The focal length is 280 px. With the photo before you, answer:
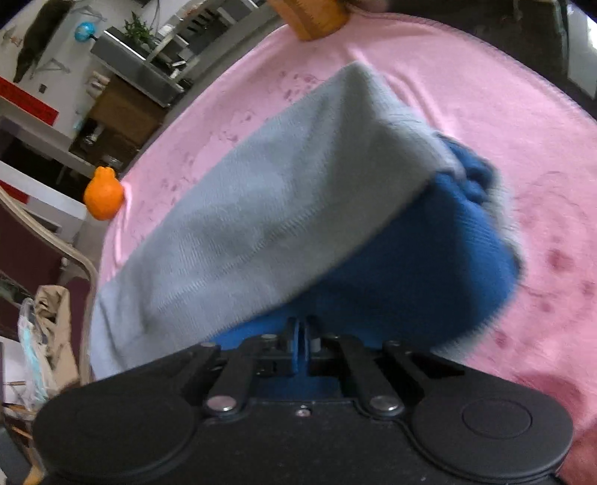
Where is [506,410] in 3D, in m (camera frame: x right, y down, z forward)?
(0.047, 0.035, 0.044)

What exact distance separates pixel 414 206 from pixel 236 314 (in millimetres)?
124

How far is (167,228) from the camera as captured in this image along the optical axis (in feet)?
0.714

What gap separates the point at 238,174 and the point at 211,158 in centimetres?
14.7

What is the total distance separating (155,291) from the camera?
0.205m

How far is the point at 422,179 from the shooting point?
0.109 meters

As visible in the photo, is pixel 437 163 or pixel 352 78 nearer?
pixel 437 163

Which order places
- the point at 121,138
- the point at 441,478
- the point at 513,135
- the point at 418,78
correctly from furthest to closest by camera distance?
1. the point at 121,138
2. the point at 418,78
3. the point at 513,135
4. the point at 441,478

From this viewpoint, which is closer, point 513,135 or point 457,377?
point 457,377

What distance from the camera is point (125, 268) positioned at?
0.906 feet

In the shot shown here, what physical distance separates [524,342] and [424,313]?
5.8cm

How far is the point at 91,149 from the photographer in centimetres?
175.2

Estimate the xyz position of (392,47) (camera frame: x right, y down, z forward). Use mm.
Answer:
(91, -216, 215)

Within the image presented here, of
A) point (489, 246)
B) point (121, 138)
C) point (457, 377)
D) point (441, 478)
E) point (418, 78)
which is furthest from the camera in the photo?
point (121, 138)

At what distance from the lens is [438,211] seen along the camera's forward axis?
10.5 centimetres

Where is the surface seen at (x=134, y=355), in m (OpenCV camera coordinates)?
(-0.162, 0.094, 0.218)

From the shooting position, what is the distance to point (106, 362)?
0.253 meters

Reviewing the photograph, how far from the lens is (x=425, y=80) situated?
0.597 ft

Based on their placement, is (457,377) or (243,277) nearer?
(457,377)

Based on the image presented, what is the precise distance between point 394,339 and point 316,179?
10.1cm

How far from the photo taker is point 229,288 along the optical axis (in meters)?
0.178

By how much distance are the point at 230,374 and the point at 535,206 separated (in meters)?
0.169

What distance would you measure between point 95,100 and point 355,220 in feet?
7.998
